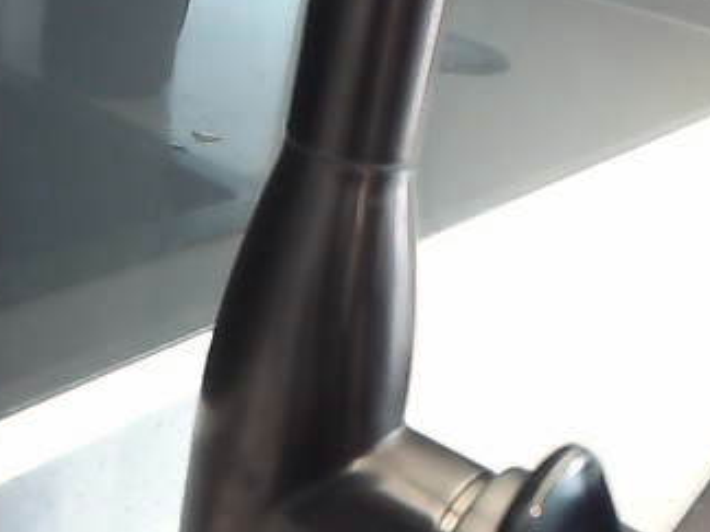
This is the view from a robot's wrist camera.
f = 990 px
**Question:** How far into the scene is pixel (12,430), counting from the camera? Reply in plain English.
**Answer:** Pixel (12,430) is at a depth of 23.6 centimetres.

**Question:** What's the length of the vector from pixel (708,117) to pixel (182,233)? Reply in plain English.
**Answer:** The distance from pixel (708,117) to pixel (182,233) is 50.3 centimetres.

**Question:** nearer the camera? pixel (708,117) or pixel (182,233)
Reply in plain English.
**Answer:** From the camera's viewpoint, the closer of pixel (708,117) and pixel (182,233) is pixel (182,233).

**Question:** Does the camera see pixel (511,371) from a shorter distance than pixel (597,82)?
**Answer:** yes

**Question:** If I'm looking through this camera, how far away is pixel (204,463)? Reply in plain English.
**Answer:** The camera sees pixel (204,463) at a depth of 19.7 centimetres.

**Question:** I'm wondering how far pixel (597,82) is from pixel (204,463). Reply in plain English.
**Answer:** Measured point to point, pixel (204,463) and pixel (597,82) are 35.1 centimetres apart.

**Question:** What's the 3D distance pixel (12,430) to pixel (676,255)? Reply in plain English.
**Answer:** The distance of pixel (12,430) from pixel (676,255) is about 41.2 centimetres.

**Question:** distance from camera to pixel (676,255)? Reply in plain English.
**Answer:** The depth of pixel (676,255) is 55.4 centimetres.

